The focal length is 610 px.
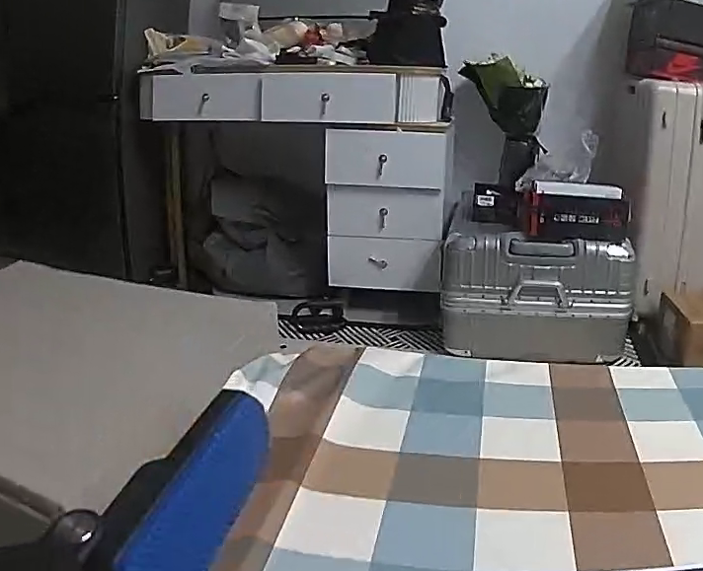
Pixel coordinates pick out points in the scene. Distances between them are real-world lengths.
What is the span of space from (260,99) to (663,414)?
1.430 m

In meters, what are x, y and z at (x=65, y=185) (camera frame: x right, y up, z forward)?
(-0.985, 0.298, 1.875)

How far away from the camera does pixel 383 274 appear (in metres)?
1.757

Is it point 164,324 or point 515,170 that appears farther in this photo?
point 515,170

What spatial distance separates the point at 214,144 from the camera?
2181mm

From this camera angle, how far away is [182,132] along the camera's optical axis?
1.952 m

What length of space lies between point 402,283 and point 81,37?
1.283 m

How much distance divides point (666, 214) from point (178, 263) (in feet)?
5.094

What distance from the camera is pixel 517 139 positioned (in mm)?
1818

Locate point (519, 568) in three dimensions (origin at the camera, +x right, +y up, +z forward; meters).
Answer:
(0.093, -0.177, 0.338)

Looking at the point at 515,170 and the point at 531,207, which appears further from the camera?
the point at 515,170

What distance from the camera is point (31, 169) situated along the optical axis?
1906 millimetres

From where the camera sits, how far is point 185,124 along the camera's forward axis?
2.028 meters

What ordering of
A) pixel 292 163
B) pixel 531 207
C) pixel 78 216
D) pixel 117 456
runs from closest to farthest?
pixel 117 456, pixel 531 207, pixel 78 216, pixel 292 163

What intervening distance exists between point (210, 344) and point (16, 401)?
0.190m

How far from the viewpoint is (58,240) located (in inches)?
76.92

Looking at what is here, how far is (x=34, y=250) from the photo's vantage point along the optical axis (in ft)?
6.596
